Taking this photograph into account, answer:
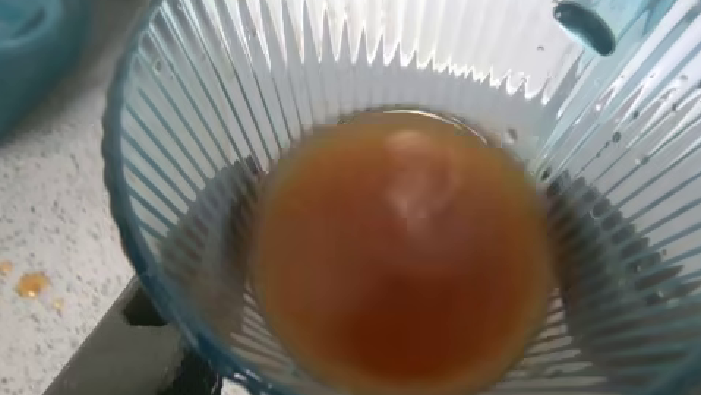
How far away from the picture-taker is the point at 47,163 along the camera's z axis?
1.042ft

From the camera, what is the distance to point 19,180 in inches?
12.18

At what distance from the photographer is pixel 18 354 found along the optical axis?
262 millimetres

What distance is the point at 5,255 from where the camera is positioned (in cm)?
28.6

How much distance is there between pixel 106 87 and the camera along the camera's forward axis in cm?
35.1

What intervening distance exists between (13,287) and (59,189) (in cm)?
6.6

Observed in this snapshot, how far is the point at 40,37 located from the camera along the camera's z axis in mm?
267

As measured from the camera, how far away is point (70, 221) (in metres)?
0.300

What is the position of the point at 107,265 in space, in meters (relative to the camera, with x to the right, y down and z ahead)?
(-0.148, 0.042, 0.290)

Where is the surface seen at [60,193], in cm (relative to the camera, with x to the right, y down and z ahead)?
(-18.7, -0.2, 30.8)

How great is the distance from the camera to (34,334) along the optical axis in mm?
267

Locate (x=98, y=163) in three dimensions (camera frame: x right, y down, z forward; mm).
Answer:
(-170, -23, 323)

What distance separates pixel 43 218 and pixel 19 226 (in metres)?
0.013

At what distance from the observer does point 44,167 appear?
1.036 ft
